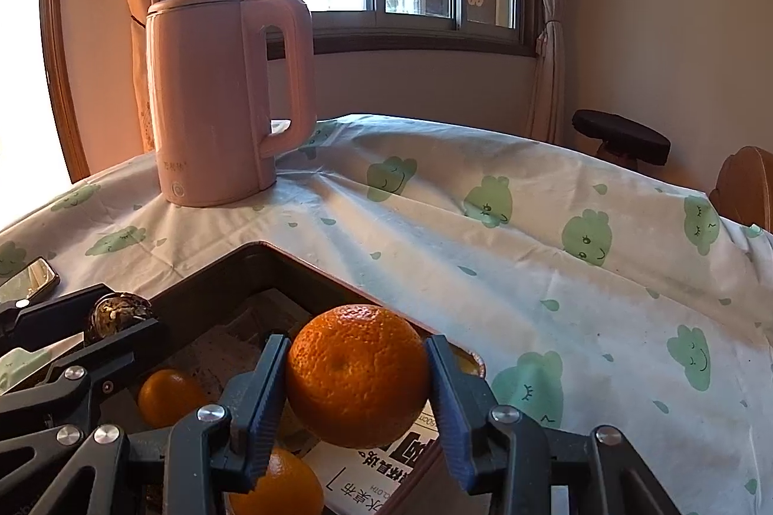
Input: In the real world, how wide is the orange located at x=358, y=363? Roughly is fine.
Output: Maybe 4 centimetres.
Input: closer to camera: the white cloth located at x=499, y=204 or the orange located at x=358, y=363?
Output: The orange, I think.
